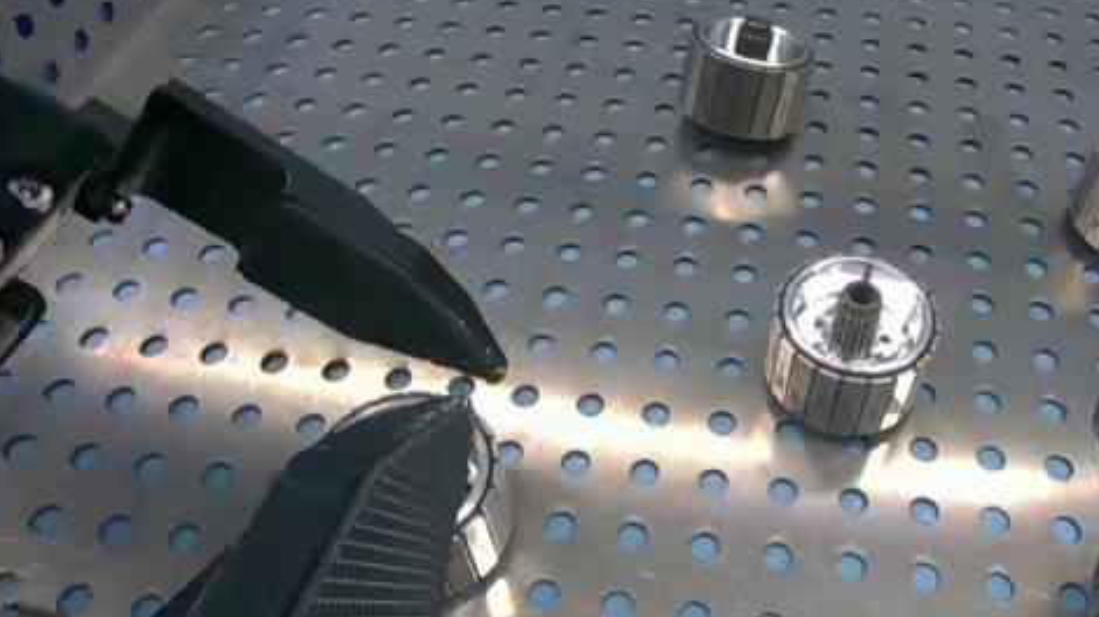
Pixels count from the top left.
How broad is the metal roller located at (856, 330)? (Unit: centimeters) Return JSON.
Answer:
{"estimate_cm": 3.4}
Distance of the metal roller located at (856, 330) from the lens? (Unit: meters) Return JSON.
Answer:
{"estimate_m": 0.205}
